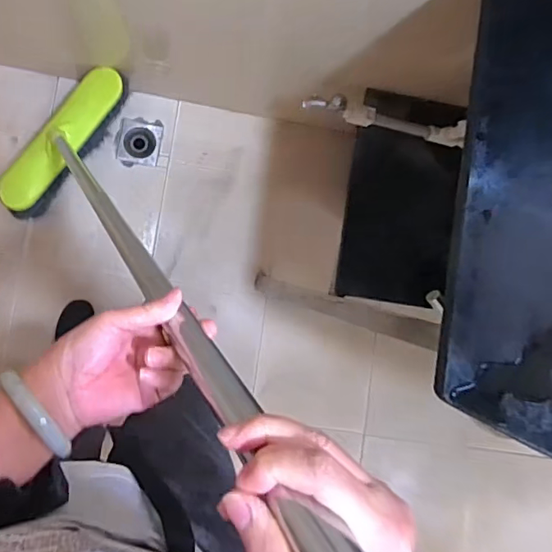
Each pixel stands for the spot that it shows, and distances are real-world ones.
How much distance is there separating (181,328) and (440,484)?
140.2cm

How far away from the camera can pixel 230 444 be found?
0.272 metres

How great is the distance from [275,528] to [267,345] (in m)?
1.213

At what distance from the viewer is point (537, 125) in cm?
57.7

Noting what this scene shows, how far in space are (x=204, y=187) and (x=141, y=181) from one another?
0.160 m

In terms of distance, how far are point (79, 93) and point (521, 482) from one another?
1.485 metres

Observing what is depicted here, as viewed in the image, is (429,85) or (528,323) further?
(429,85)

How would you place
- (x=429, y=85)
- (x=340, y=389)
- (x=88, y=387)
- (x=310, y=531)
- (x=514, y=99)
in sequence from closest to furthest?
(x=310, y=531) → (x=88, y=387) → (x=514, y=99) → (x=429, y=85) → (x=340, y=389)

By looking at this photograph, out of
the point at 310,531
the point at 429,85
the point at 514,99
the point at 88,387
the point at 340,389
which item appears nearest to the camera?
the point at 310,531

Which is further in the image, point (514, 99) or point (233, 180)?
point (233, 180)

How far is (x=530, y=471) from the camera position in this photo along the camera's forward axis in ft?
5.257

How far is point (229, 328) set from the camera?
1294 millimetres

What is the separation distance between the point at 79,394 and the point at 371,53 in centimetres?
74.5

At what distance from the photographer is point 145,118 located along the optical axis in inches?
46.59

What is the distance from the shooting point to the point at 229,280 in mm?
1295

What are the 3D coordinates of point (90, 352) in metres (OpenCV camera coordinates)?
(-0.132, 0.051, 0.349)

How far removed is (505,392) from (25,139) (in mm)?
1080

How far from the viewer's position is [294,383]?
58.19 inches

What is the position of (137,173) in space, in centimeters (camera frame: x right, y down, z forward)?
(-34.9, -25.7, 120.1)

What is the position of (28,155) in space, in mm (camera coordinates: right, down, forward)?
(-554, -268, 1023)

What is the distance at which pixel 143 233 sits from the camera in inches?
48.16

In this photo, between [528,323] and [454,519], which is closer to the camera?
[528,323]

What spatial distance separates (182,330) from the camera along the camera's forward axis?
0.371 metres
